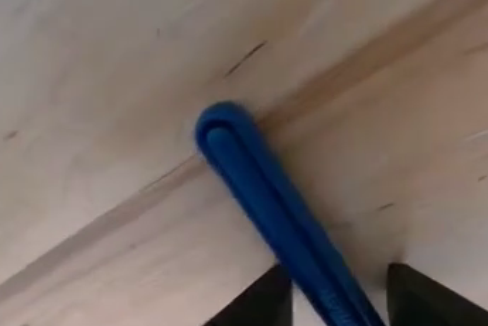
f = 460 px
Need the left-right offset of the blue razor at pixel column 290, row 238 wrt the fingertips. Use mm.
The side-to-side move that centers the gripper on the blue razor at pixel column 290, row 238 is 12 mm left.

